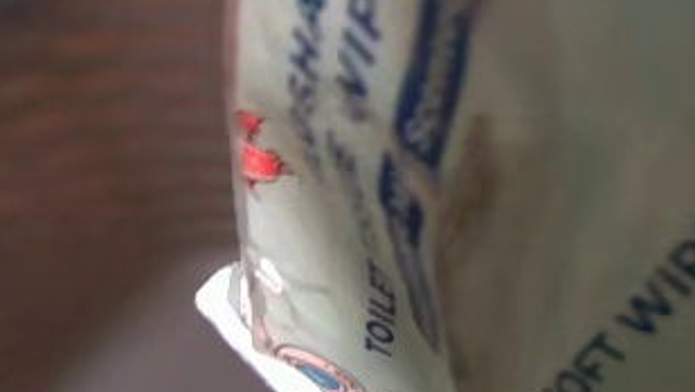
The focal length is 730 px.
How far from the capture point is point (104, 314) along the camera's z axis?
0.495 meters

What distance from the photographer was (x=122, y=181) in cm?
46.5

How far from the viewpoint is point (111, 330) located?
1.650ft

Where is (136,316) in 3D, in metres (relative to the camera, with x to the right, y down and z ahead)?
(-0.135, 0.080, 0.512)

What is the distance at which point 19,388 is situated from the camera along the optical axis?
471mm

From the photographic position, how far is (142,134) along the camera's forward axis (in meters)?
0.455

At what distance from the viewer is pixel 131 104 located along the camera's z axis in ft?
1.449

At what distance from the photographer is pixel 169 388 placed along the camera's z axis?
1.628ft

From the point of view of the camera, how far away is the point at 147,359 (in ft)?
1.665

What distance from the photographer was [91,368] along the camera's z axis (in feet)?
1.629
